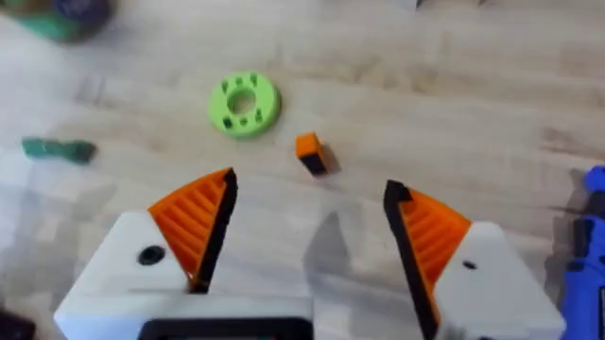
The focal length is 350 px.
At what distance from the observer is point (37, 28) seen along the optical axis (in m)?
0.49

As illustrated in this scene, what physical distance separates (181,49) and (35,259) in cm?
33.7

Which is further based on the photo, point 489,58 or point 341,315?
point 489,58

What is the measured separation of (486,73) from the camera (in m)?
0.40

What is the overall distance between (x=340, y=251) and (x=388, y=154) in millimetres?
120

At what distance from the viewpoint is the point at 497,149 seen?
1.210 feet

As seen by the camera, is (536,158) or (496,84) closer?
(536,158)

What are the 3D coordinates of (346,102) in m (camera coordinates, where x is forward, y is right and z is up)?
(0.419, 0.048, 0.076)

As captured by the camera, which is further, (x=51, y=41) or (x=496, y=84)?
(x=51, y=41)

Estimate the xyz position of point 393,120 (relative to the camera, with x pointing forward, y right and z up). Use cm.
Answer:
(40.1, 10.1, 5.2)

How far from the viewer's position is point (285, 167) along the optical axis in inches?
16.18

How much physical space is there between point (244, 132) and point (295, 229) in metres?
0.13

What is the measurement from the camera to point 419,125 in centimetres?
39.4

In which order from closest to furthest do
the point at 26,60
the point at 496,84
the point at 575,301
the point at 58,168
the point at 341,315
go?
the point at 575,301 < the point at 341,315 < the point at 496,84 < the point at 58,168 < the point at 26,60

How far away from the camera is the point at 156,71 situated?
1.611 feet

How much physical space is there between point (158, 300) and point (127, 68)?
486 millimetres

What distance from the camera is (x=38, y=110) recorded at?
1.685 ft

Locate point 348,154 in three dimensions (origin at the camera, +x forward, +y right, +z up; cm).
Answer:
(40.0, 4.8, 1.2)

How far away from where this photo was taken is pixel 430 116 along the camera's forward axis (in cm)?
39.4

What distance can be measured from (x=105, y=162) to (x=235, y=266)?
0.23 m

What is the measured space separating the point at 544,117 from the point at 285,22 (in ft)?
1.10

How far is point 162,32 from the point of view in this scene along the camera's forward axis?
0.51m

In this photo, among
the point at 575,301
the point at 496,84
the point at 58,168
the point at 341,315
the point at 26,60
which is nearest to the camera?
the point at 575,301
